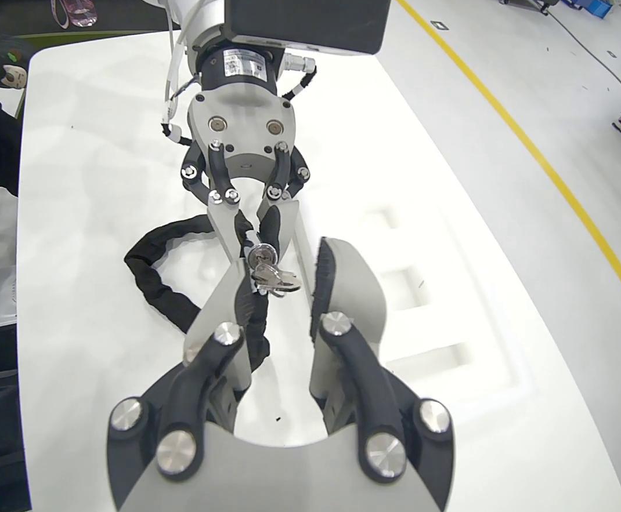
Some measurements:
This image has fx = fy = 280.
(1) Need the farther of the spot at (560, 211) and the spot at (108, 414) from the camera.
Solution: spot at (560, 211)
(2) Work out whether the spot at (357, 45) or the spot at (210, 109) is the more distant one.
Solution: spot at (210, 109)
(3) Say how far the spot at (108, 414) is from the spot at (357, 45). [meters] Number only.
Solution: 0.350
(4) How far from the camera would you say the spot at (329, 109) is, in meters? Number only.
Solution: 0.447
